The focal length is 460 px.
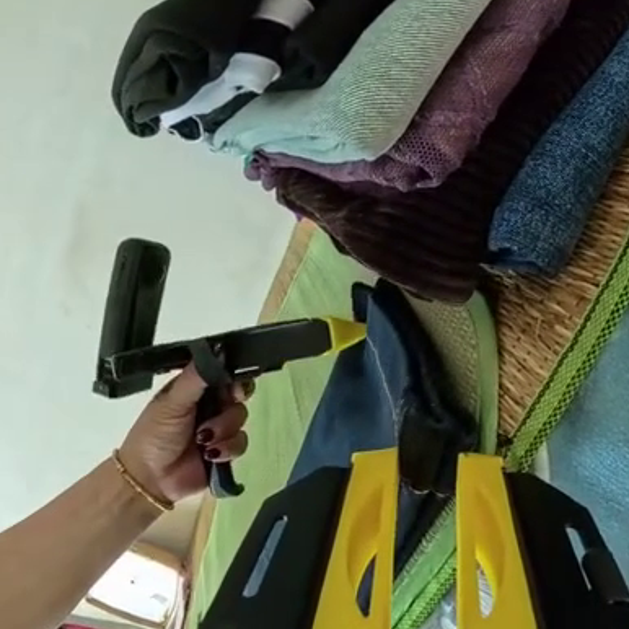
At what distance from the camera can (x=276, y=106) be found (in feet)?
0.760

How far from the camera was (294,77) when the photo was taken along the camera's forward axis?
18.7 centimetres

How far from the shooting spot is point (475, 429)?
202mm

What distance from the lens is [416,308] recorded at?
0.327 metres
